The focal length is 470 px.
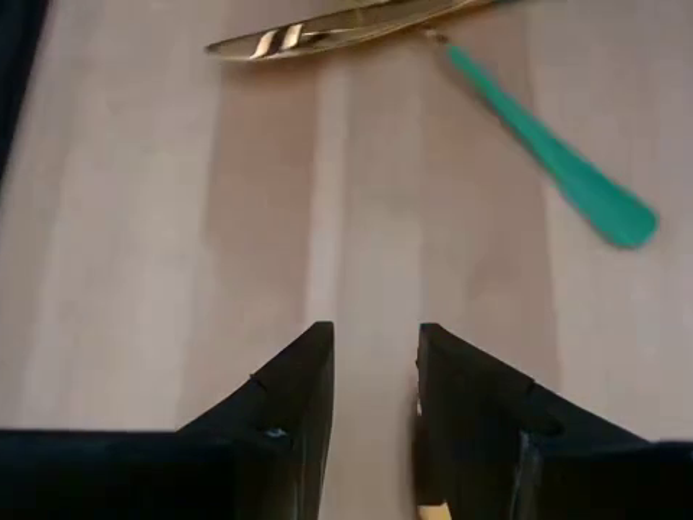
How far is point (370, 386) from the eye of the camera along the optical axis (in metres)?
0.177

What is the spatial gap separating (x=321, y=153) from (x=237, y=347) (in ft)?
0.295

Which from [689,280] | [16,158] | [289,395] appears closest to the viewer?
[289,395]

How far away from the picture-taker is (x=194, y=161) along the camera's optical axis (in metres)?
0.207

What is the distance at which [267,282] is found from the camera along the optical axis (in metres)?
0.190

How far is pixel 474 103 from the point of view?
0.683ft

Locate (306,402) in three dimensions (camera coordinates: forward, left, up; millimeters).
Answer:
(68, 6, -21)

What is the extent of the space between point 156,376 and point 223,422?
0.137m

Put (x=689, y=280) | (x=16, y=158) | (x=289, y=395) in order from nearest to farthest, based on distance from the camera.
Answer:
(x=289, y=395) < (x=689, y=280) < (x=16, y=158)

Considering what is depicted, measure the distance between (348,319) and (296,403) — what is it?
4.66 inches

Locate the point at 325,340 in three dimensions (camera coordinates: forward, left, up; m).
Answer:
(0.093, 0.004, -0.016)

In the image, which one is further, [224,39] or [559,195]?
[224,39]

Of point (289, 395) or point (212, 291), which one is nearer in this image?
point (289, 395)

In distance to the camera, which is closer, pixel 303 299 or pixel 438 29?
pixel 303 299

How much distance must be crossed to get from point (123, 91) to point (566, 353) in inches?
8.88

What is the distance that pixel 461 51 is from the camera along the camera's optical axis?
214 millimetres

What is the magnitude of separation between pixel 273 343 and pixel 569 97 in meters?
0.163

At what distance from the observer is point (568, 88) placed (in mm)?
208

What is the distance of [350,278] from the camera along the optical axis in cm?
18.9

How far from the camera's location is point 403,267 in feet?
0.619

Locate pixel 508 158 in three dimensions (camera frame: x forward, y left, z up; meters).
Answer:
(0.200, -0.068, 0.043)

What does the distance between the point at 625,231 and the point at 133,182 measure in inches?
8.12

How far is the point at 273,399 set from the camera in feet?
0.221
